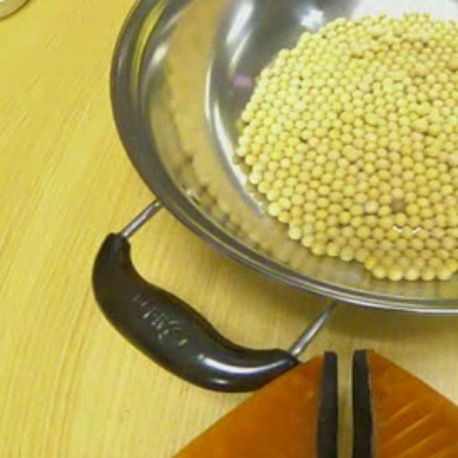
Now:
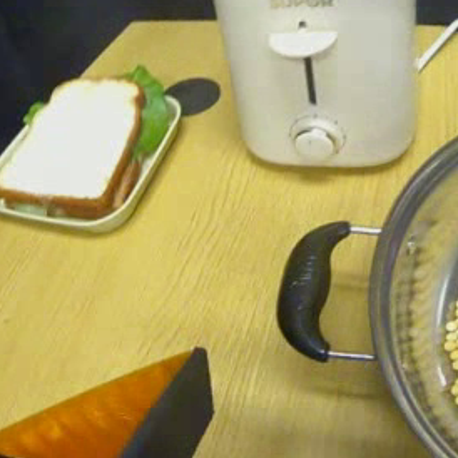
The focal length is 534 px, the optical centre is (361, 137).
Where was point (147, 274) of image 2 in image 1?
[27, 43]
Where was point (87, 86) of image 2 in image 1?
out of view
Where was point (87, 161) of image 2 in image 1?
out of view
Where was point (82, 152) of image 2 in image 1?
out of view
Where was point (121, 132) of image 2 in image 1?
out of view
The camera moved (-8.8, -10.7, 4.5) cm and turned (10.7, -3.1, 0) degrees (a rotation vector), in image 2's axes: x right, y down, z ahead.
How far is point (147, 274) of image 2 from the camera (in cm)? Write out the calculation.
Same point in image 1: (27, 43)
Lens distortion: too large to triangulate
Depth by eye ≈ 29.1 cm
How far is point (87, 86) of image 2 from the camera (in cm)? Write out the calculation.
Same point in image 1: out of view, so can't triangulate
Depth by eye ≈ 37.0 cm
